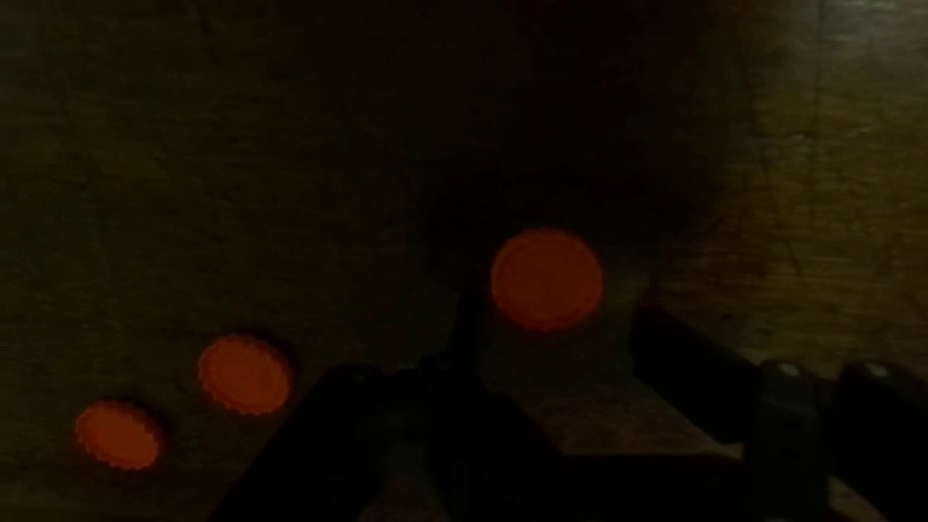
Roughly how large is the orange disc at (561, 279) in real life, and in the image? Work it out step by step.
Physical size ≈ 3.0 cm
Edges: (491, 279), (602, 279)
Apparent size = 602 − 491 = 111 px
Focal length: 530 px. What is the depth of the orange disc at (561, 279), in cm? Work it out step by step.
Distance from the camera = focal length × physical size ÷ apparent size = 530 × 3.0 ÷ 111 = 14.3 cm
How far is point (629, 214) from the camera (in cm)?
14.4
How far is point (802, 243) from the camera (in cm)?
14.2
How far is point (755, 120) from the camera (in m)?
0.129
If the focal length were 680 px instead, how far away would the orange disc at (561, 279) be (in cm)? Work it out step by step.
Distance from the camera = focal length × physical size ÷ apparent size = 680 × 3.0 ÷ 111 = 18.4 cm
